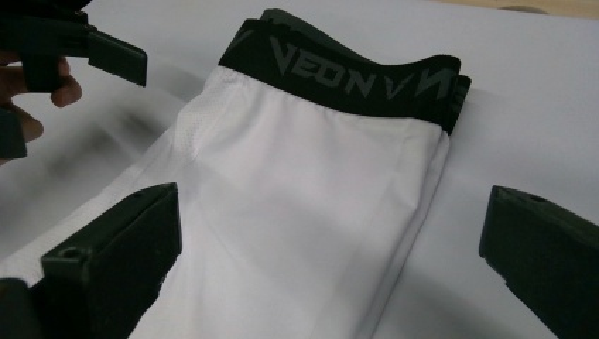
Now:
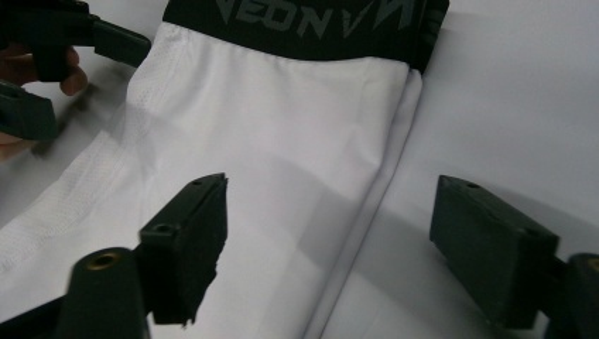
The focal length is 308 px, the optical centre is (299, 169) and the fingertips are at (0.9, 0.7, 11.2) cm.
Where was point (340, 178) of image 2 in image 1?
[381, 218]
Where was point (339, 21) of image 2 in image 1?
[382, 86]
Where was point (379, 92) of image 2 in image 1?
[417, 147]
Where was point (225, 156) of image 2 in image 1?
[269, 190]
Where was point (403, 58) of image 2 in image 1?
[438, 122]
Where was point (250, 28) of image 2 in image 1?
[304, 82]
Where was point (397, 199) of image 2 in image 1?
[431, 240]
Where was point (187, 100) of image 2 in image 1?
[236, 136]
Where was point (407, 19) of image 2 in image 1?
[444, 91]
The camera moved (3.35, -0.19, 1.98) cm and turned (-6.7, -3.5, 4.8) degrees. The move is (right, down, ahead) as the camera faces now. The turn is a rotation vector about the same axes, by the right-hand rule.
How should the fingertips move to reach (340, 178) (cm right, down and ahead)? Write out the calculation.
Match in image 1: (381, 218)
Lens distortion: small
Corrected for the turn = (381, 218) rotated by (6.7, 3.5, -4.8) degrees = (403, 174)
Shift in x = 403 − 340 = 63 px
Pixels from centre = 403 − 299 = 104 px
Depth = (focal length × move right − pixels from centre × move ahead) / shift = (308 × 3.35 − 104 × 1.98) / 63 = (1031.8 − 205.92) / 63 = 825.88 / 63 = 13.1 cm
Right of the camera = (x − centre x) × depth / focal length = (340 − 299) × 13.1 / 308 = 1.7 cm
Down from the camera = (y − centre y) × depth / focal length = (178 − 169) × 13.1 / 308 = 0.4 cm
Offset = (right, down, depth) − fingertips = (1.7, 0.4, 13.1) − (0.9, 0.7, 11.2) = (0.8, -0.3, 1.9) cm
Between the fingers? no
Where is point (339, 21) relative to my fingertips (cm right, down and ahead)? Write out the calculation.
Match in image 1: (382, 86)
Lens distortion: small
Corrected for the turn = (382, 86) rotated by (6.7, 3.5, -4.8) degrees = (397, 36)
Shift in x = 397 − 339 = 58 px
Pixels from centre = 397 − 299 = 98 px
Depth = (focal length × move right − pixels from centre × move ahead) / shift = (308 × 3.35 − 98 × 1.98) / 58 = (1031.8 − 194.04) / 58 = 837.76 / 58 = 14.4 cm
Right of the camera = (x − centre x) × depth / focal length = (339 − 299) × 14.4 / 308 = 1.9 cm
Down from the camera = (y − centre y) × depth / focal length = (21 − 169) × 14.4 / 308 = -6.9 cm
Offset = (right, down, depth) − fingertips = (1.9, -6.9, 14.4) − (0.9, 0.7, 11.2) = (1.0, -7.6, 3.2) cm
Between the fingers? no
